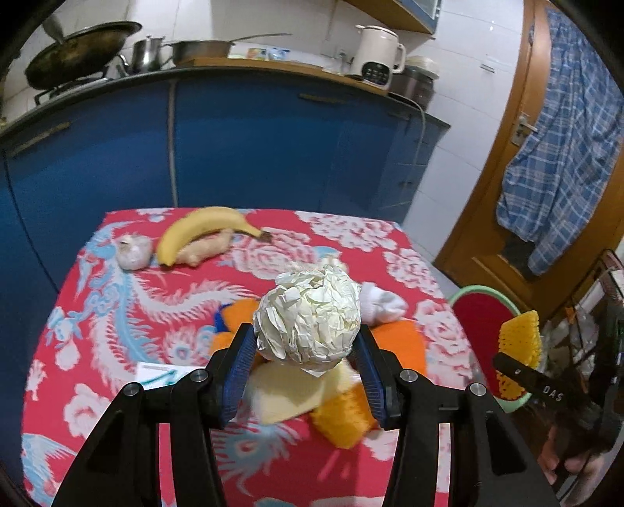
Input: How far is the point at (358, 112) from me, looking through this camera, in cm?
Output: about 62.1 cm
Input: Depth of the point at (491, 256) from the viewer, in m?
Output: about 1.009 m
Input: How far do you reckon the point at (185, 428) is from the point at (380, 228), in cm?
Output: about 44.3 cm
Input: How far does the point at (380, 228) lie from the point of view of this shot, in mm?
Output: about 439 mm
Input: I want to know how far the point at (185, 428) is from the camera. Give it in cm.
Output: about 4.9 cm
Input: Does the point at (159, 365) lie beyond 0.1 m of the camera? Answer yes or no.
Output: yes
